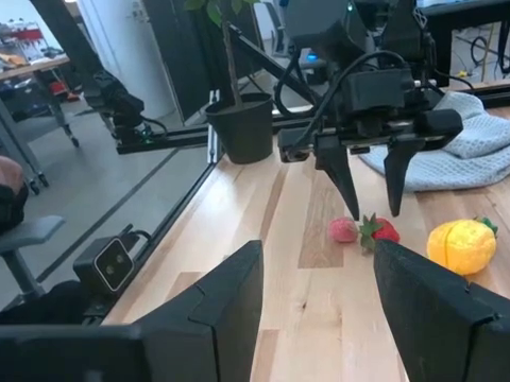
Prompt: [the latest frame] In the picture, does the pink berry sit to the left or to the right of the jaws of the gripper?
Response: right

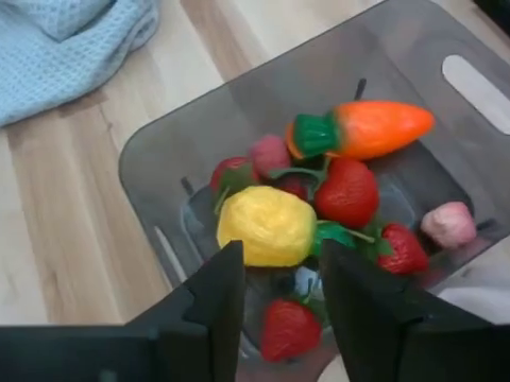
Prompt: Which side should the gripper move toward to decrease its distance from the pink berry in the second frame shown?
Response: right

